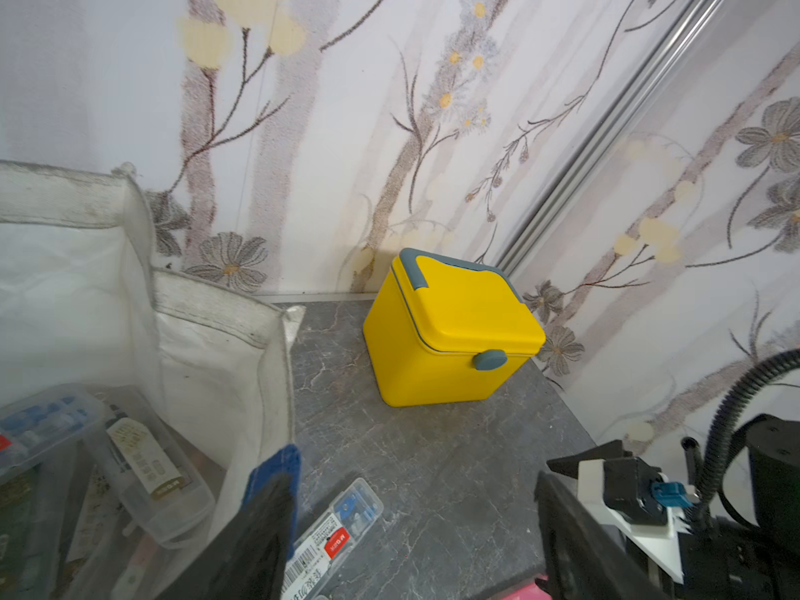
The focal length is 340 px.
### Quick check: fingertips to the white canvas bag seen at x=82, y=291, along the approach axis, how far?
12.0 centimeters

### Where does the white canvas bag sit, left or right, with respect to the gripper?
left

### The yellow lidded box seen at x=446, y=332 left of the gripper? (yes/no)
no

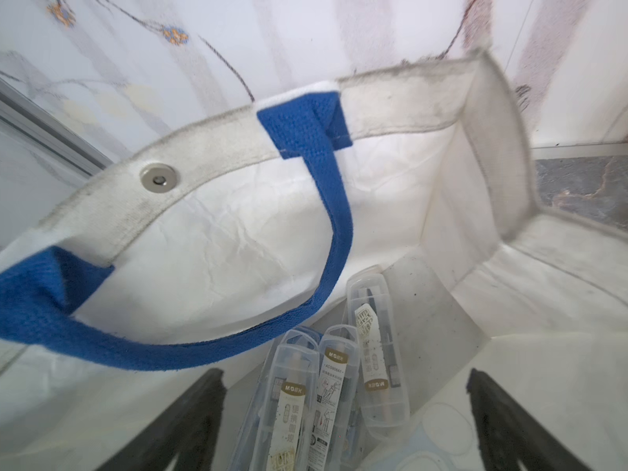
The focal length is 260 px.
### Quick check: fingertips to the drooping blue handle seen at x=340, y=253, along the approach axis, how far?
11.5 centimeters

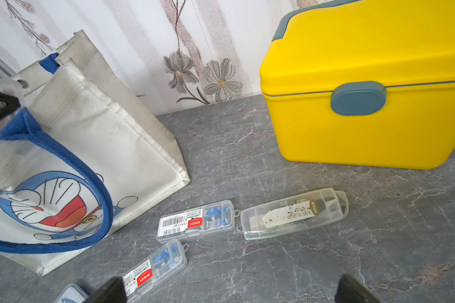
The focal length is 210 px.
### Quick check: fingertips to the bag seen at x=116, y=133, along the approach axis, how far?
22.0 centimeters

